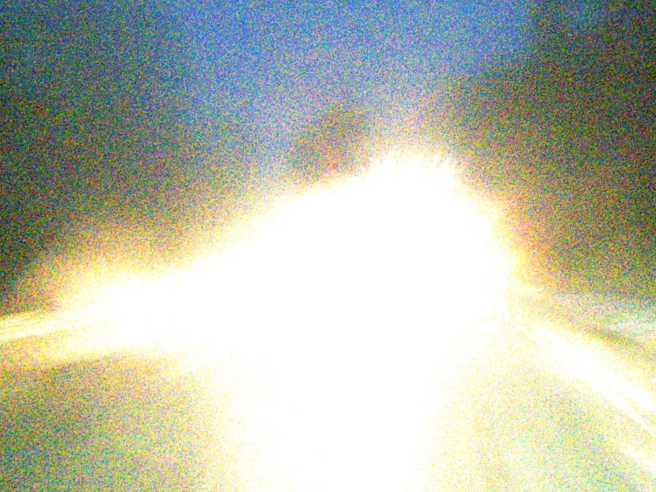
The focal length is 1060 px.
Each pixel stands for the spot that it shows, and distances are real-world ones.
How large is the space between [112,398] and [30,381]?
139 inches

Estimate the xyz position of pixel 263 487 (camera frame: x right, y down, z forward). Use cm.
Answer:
(-39, 141, 659)

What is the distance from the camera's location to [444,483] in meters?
6.81

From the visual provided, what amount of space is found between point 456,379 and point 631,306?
11.6 metres

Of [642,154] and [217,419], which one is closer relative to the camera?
[217,419]

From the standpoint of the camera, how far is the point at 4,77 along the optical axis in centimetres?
1995

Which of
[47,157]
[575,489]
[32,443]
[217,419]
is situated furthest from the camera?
[47,157]

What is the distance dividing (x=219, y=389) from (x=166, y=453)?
3.48 meters

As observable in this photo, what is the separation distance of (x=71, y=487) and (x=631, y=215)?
30039 millimetres

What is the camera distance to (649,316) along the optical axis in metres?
20.3

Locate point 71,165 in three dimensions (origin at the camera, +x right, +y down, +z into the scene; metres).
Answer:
(-4.75, -1.43, 20.60)

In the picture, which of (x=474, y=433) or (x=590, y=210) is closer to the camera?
(x=474, y=433)

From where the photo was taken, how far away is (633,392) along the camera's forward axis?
35.2 ft

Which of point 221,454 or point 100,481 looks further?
point 221,454

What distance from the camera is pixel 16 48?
2118 cm

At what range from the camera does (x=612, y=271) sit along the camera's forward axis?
41142mm

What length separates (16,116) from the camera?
69.9 ft

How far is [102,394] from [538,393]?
4.56 metres

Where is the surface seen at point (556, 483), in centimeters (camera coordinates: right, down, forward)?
(141, 141, 645)

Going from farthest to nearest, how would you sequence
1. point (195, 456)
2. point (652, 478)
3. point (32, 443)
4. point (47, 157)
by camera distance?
point (47, 157) → point (32, 443) → point (195, 456) → point (652, 478)

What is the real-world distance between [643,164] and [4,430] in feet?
96.2

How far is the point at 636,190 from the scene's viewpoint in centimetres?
3543

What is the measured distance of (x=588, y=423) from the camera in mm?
9039
